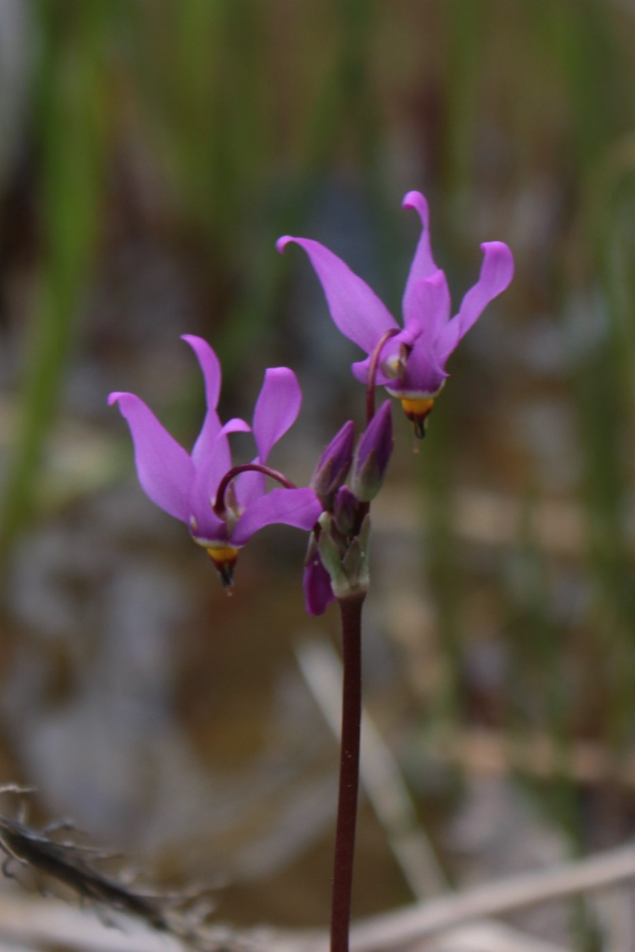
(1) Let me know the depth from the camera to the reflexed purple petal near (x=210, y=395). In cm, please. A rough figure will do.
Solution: about 15 centimeters
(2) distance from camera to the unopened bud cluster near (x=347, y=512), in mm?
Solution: about 149 millimeters
